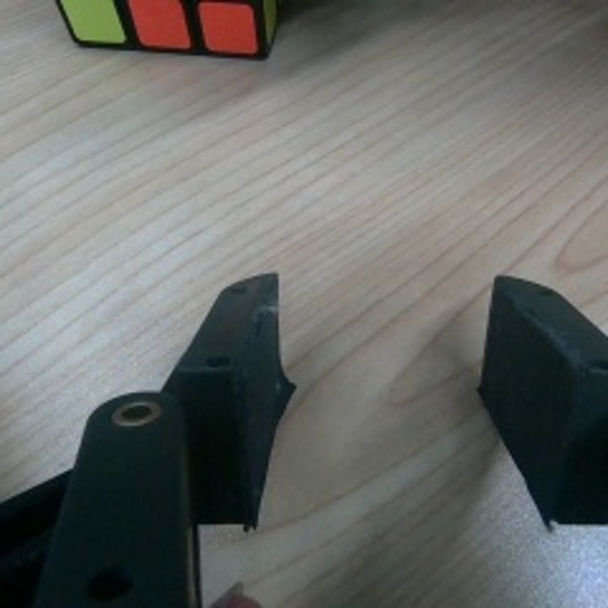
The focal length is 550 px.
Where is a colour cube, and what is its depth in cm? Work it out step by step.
Location: (224, 29)
Opposite edges: (69, 29), (274, 29)
Apparent size = 274 − 69 = 205 px
Actual size ≈ 5.7 cm
Distance = focal length × actual size ÷ apparent size = 550 × 5.7 ÷ 205 = 15.3 cm
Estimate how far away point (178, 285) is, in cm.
11.9
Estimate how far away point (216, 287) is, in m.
0.12
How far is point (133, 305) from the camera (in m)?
0.12
